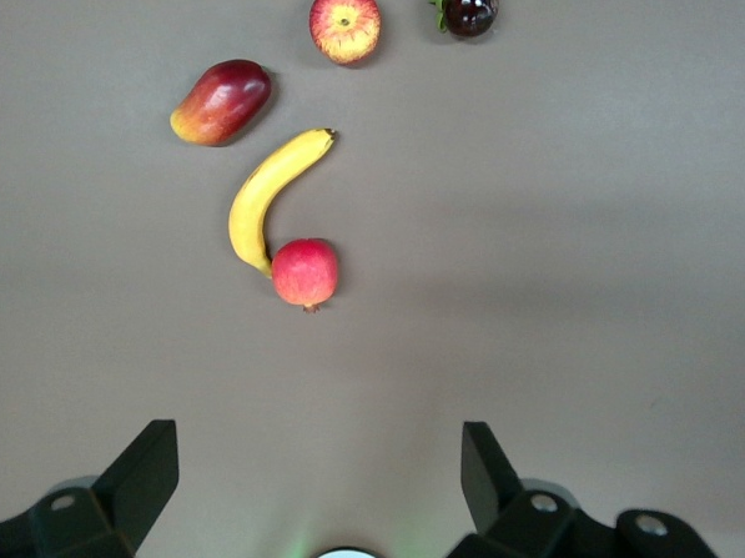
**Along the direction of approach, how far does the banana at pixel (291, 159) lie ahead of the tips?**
39.1 cm.

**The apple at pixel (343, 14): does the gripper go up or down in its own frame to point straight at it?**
Up.

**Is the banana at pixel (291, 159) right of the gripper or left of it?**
Left.

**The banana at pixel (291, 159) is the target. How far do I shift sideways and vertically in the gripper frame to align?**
5.6 cm left, then 14.5 cm up.

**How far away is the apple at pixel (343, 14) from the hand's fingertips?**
44.2 cm.

